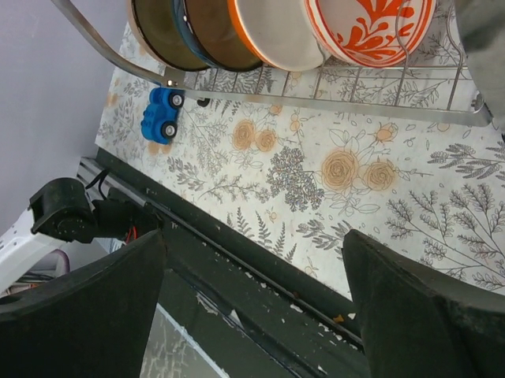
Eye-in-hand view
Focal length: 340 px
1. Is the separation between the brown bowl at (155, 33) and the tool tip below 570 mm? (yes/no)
yes
